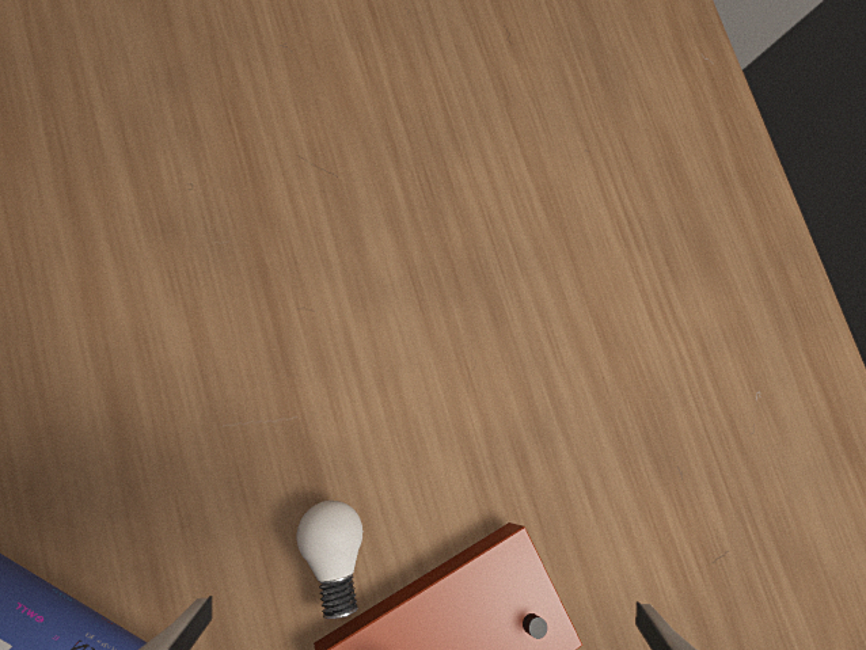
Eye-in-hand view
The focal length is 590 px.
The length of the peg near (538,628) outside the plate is 0.6 cm.
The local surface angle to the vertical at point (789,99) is 0°.
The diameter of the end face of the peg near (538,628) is 0.7 cm.
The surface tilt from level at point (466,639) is 0°.
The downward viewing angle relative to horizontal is 71°.
